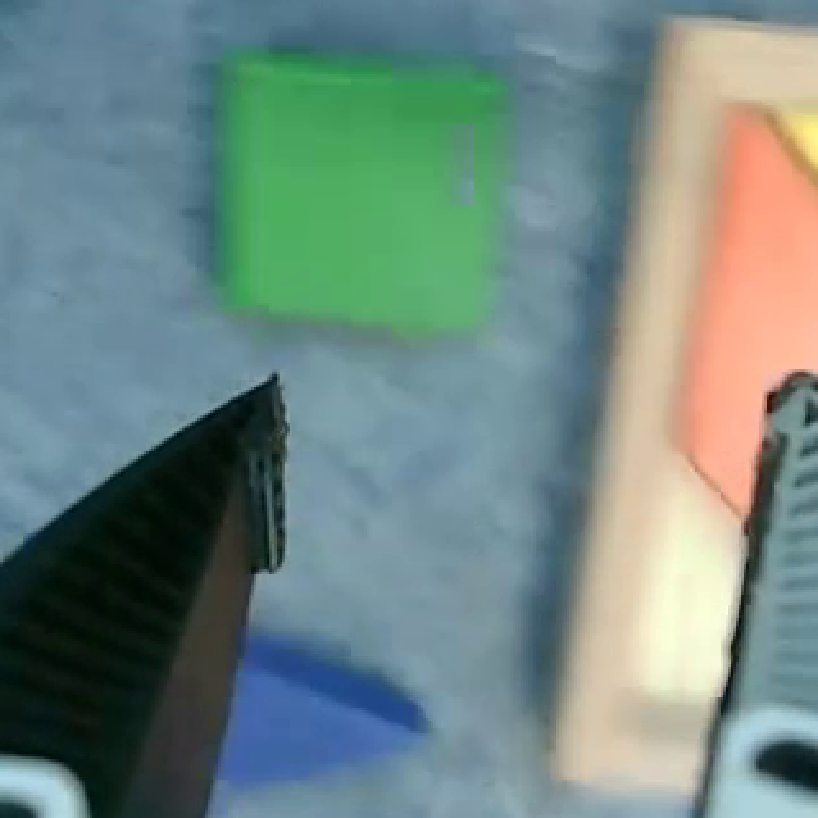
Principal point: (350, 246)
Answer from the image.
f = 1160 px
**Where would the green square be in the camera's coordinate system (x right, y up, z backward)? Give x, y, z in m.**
(0.001, 0.011, -0.150)

